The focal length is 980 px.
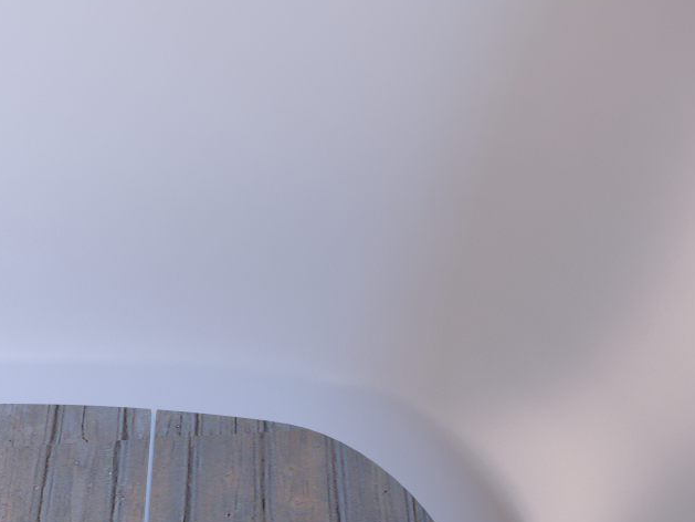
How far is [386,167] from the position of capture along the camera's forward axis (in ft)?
3.52

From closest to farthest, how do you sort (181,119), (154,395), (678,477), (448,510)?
(678,477), (181,119), (448,510), (154,395)

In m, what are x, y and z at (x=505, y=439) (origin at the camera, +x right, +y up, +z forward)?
(0.18, -0.20, 1.12)

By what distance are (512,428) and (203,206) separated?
0.43 meters

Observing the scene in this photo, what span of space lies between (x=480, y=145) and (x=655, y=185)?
18 centimetres

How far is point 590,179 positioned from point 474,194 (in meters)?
0.13

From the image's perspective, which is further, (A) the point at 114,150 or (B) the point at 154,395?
(B) the point at 154,395

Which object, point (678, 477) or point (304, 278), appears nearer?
point (678, 477)

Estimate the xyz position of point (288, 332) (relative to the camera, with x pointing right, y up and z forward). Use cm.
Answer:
(-7, -9, 122)

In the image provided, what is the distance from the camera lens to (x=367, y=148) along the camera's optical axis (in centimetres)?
106

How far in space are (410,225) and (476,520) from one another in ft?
1.13

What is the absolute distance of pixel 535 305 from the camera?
42.1 inches

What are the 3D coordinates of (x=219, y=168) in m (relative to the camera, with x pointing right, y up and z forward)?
(-0.15, 0.10, 1.10)

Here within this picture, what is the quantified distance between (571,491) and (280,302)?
40 cm

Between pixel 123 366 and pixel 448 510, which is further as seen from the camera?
pixel 123 366

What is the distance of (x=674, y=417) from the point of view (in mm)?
961

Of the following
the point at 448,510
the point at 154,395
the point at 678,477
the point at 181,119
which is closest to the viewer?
the point at 678,477

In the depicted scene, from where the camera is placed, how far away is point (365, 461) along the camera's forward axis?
1188 mm

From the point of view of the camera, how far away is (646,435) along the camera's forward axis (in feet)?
3.24

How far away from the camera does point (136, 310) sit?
4.02 feet

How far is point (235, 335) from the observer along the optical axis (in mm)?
1227

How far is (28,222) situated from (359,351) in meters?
0.43

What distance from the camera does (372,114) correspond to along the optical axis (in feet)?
3.41
